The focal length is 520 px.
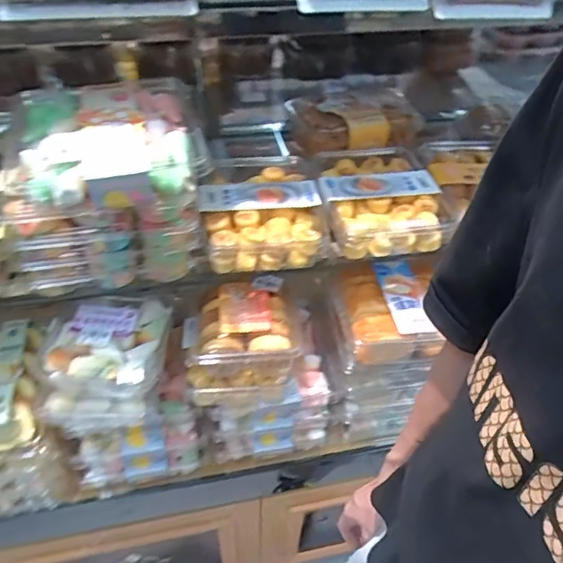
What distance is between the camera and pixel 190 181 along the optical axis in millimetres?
559

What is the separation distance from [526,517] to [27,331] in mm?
725

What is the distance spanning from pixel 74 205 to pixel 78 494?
1.573ft

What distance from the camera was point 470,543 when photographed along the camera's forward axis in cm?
28.3

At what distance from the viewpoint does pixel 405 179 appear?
764mm

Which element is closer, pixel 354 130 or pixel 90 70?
pixel 354 130

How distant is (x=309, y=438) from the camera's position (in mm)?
826

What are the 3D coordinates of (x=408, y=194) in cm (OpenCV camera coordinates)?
(18.2, -12.5, 74.0)

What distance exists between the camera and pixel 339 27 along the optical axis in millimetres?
610

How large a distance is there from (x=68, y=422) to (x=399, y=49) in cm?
107.9

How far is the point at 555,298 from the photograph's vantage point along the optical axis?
236 mm

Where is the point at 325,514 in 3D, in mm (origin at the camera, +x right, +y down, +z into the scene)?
(87, 464, 1025)

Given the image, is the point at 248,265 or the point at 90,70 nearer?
the point at 248,265

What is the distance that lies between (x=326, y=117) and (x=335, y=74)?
461 millimetres

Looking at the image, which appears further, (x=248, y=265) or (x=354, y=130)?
(x=354, y=130)

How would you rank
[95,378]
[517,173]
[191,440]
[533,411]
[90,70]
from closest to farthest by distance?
1. [533,411]
2. [517,173]
3. [95,378]
4. [191,440]
5. [90,70]

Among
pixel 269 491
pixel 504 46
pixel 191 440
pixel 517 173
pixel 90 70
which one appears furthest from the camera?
pixel 504 46

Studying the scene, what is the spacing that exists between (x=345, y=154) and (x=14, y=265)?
51.0cm

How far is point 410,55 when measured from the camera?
4.101 feet

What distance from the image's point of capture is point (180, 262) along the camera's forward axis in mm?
635

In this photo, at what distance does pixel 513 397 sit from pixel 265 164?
0.590 meters

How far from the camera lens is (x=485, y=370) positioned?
30.0cm

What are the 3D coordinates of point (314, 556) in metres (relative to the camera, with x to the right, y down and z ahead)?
(0.072, 0.599, 1.123)
